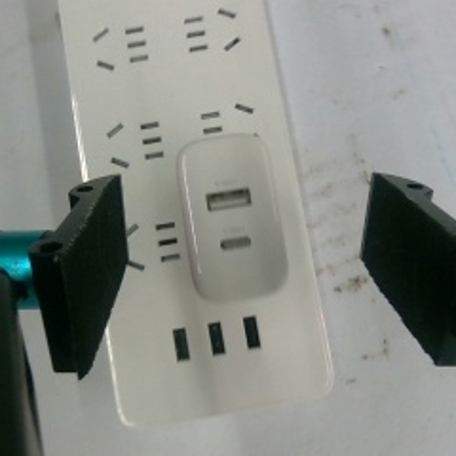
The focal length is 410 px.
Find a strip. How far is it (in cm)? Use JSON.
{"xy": [162, 76], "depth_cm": 17.1}
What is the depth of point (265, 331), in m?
0.161
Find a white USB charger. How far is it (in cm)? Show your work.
Location: (234, 223)
Opposite edges: (222, 137), (244, 299)
Apparent size = √((244 - 222)² + (299 - 137)²) = 163 px
Actual size ≈ 6.6 cm
Depth = focal length × actual size / apparent size = 410 × 6.6 / 163 = 16.6 cm
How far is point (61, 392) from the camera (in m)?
0.189
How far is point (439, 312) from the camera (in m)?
0.084
